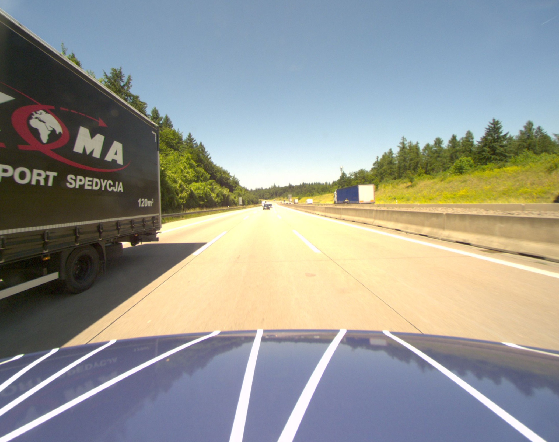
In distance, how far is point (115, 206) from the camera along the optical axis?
5.01 metres

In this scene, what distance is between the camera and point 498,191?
116 ft

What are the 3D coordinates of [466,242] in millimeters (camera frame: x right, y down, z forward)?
(6050, 675, 8575)

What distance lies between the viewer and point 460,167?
1972 inches

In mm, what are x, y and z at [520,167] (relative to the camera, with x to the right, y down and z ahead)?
(33637, -7606, 37064)

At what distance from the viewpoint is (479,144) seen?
3214 inches

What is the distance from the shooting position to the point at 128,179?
5.56m

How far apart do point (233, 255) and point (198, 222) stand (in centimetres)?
1644

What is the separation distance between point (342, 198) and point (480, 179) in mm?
21369

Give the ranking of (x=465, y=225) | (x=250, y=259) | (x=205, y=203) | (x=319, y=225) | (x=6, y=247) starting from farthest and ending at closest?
1. (x=205, y=203)
2. (x=319, y=225)
3. (x=465, y=225)
4. (x=250, y=259)
5. (x=6, y=247)

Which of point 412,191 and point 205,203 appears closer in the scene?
point 205,203

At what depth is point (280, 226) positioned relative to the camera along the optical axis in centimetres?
1767

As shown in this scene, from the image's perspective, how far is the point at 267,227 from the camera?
1693 cm

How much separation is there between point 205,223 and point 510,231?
19.0 metres

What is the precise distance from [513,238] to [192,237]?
39.4 feet

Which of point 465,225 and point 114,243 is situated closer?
point 114,243

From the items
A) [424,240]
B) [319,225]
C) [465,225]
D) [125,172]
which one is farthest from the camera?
[319,225]

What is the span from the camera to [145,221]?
6.41 metres

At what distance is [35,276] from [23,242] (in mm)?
782

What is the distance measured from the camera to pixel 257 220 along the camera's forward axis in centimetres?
2355

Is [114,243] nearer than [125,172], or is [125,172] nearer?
[114,243]

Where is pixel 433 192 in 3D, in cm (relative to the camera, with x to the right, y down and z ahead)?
(2940, -568, 4974)

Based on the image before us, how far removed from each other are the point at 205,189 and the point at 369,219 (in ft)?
127
